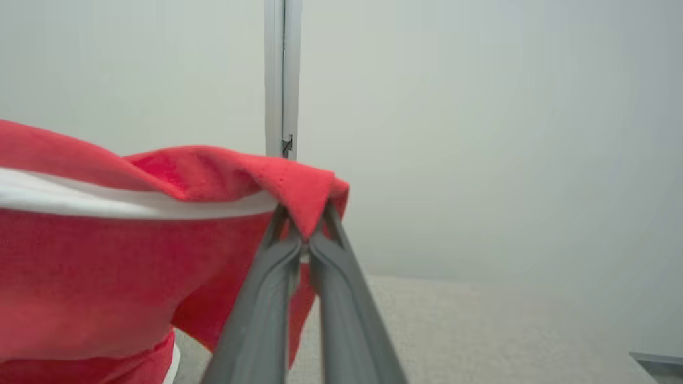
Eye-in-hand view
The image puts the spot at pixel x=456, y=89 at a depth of 63.3 cm.
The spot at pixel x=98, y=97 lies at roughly 64.4 cm from the camera.
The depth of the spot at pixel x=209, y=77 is 62.9 cm.
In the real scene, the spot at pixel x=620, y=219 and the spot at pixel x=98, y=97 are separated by 112.0 cm, point to point.
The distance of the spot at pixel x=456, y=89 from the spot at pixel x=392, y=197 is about 24.6 cm.
